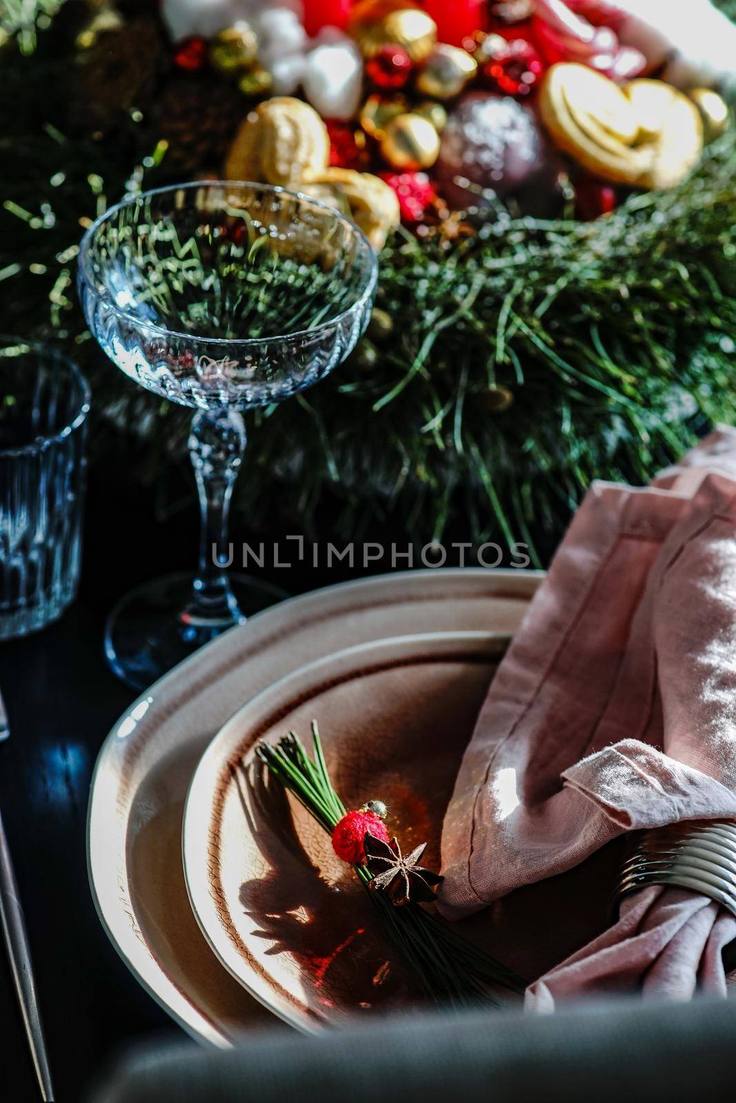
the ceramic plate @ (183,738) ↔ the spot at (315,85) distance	312 millimeters
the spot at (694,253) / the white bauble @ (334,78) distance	164 millimeters
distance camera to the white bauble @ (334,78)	758 millimeters
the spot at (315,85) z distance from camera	757 millimeters
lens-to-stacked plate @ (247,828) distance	546 millimeters
